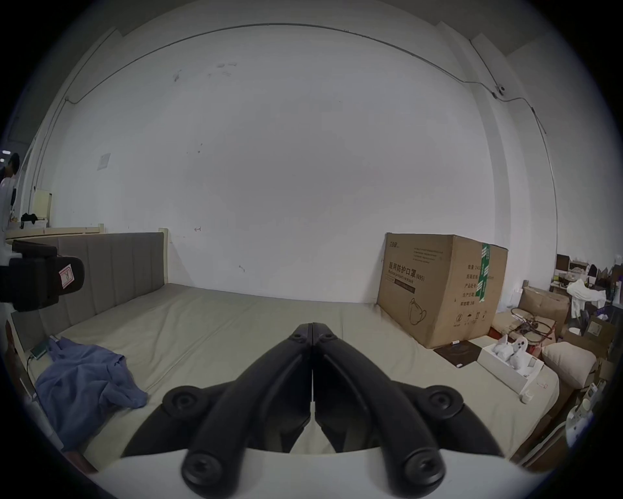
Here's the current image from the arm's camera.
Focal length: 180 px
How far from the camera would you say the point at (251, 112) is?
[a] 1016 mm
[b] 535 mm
a
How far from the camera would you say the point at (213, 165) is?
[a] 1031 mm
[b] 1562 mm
a
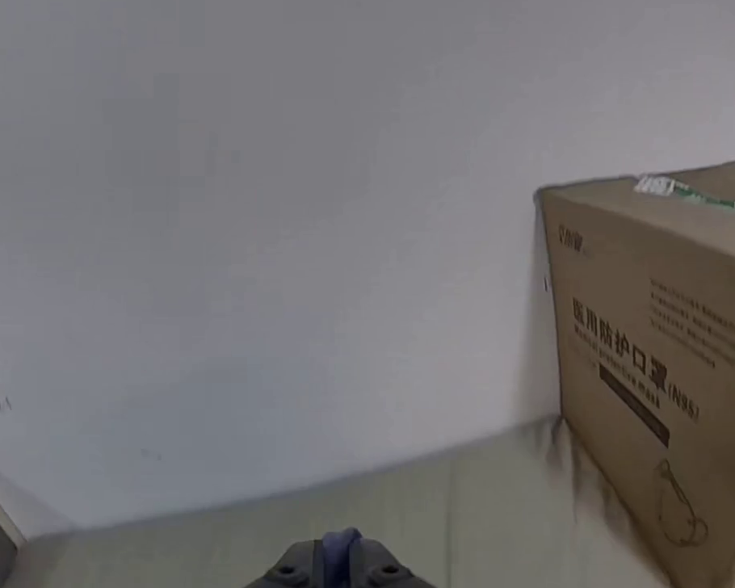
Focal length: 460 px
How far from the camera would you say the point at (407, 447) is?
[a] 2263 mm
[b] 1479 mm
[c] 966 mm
c
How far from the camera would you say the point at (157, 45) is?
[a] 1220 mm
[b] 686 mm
b
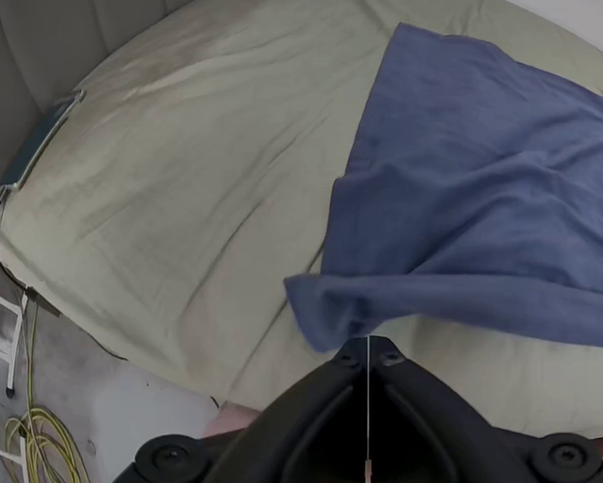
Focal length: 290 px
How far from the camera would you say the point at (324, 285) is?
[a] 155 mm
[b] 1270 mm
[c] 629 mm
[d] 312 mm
a
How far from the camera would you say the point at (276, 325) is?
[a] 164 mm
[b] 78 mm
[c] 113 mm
a
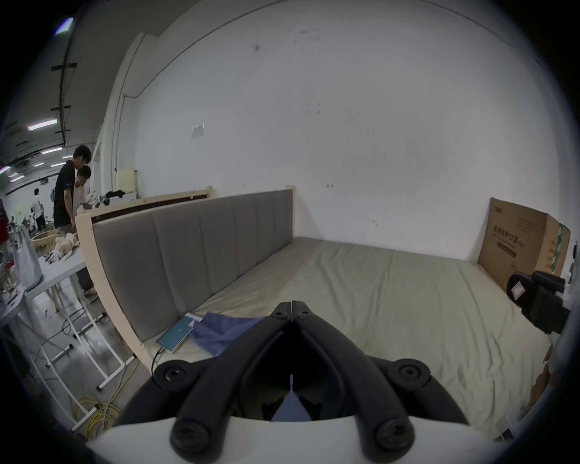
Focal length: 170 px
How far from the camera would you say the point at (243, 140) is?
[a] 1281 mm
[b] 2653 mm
a
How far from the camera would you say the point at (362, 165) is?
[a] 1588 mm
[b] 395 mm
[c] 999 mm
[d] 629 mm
c
